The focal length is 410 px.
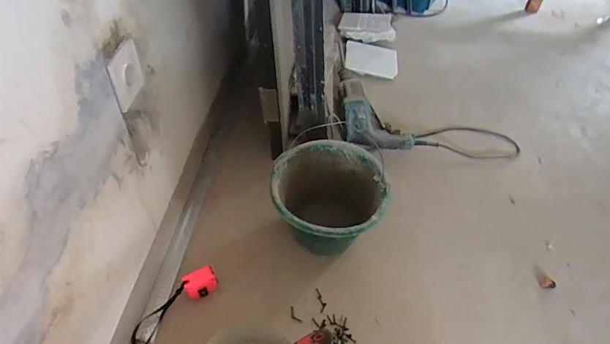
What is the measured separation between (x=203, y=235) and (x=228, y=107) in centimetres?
46.8

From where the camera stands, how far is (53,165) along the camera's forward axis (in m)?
0.51

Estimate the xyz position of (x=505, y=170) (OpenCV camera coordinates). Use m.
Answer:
(0.575, -0.003, 1.167)

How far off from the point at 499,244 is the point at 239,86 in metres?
0.89

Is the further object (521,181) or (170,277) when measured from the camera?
(521,181)

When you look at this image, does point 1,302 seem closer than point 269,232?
Yes

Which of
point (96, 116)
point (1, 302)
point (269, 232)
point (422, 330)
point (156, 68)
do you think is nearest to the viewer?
point (1, 302)

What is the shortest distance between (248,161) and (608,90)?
132.5 cm

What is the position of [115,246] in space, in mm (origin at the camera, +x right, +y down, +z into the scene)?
(-319, 125, 685)

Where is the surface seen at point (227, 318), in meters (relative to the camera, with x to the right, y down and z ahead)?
(-0.168, 0.316, 0.876)

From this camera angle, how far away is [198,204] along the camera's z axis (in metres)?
1.08

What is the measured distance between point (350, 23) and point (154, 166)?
124.5 cm

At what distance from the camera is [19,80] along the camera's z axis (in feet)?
1.41

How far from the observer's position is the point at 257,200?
43.96 inches

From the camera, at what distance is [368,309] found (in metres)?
0.90

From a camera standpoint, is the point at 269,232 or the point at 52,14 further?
the point at 269,232

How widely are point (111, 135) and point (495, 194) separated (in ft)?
3.29

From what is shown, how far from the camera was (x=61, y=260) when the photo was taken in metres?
0.54

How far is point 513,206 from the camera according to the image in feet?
3.64

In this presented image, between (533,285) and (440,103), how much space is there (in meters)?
0.87

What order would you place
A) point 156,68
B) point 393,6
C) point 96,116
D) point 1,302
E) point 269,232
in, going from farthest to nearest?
point 393,6
point 269,232
point 156,68
point 96,116
point 1,302

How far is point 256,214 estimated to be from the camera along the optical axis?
43.02 inches

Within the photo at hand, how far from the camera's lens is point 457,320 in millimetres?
886
